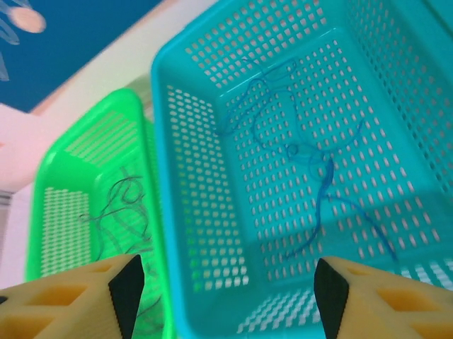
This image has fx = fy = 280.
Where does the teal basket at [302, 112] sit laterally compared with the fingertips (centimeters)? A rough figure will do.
Right 9 cm
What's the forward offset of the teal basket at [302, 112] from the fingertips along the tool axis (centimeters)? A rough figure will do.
Approx. 26 cm
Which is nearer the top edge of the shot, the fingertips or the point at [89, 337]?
The fingertips
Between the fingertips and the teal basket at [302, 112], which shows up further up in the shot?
The teal basket at [302, 112]
